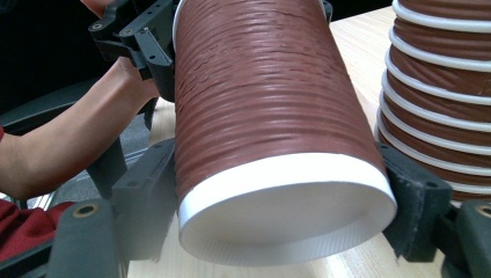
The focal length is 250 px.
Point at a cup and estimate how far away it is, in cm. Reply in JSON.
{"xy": [261, 116], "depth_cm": 5.9}
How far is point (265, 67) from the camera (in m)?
0.065
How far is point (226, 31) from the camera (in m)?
0.072
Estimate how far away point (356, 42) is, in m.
0.414
